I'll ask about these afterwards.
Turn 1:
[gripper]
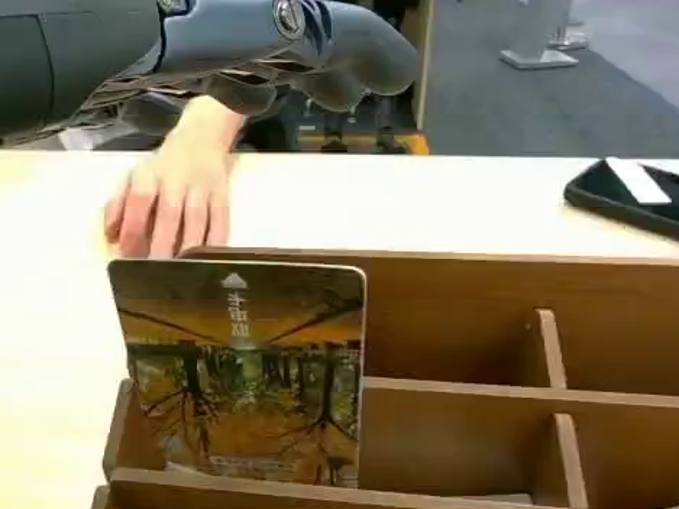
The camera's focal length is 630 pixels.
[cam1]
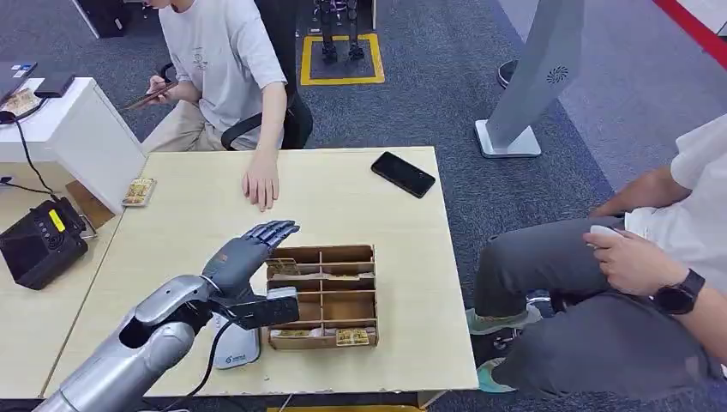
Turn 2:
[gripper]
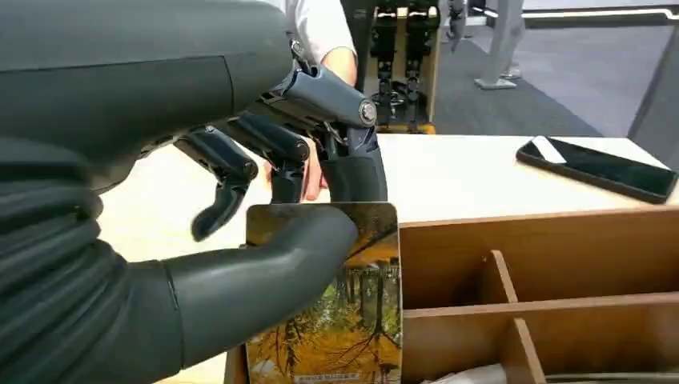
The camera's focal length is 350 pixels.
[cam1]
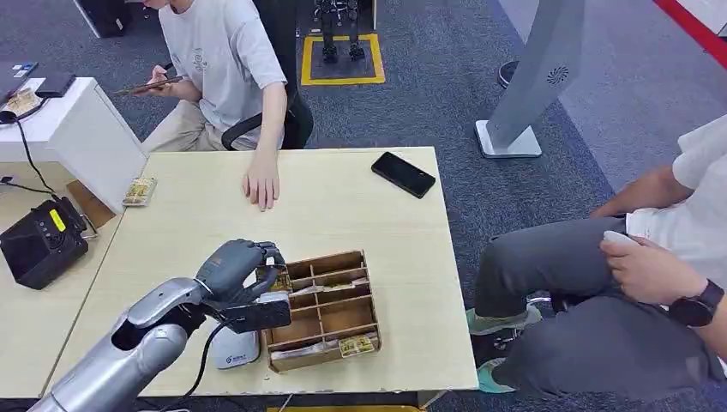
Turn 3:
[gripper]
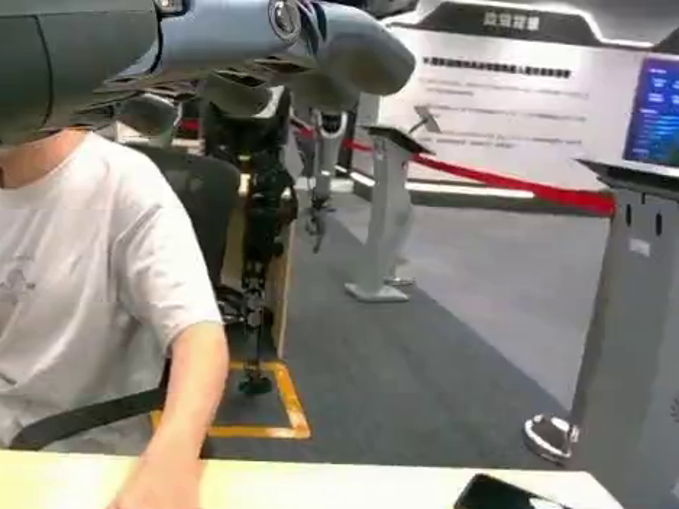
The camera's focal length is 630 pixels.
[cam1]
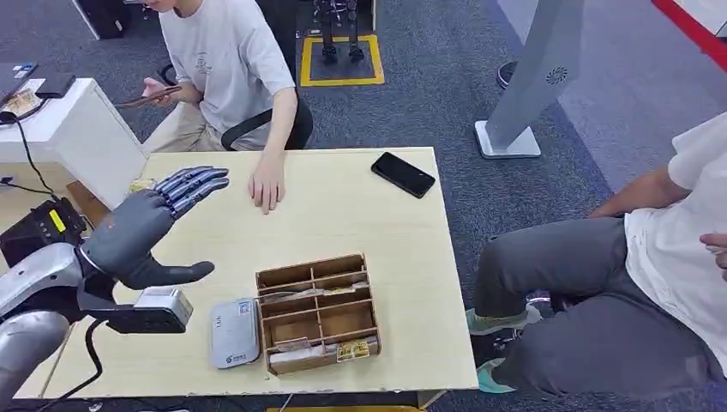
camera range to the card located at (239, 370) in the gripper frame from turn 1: 0.131 m
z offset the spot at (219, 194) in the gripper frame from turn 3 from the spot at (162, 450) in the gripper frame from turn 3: 0.441 m
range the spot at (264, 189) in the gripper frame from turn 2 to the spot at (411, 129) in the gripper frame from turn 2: 1.914 m
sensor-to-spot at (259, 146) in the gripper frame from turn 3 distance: 2.126 m
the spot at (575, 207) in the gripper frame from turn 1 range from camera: 0.481 m
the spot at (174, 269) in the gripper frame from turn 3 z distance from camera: 0.736 m
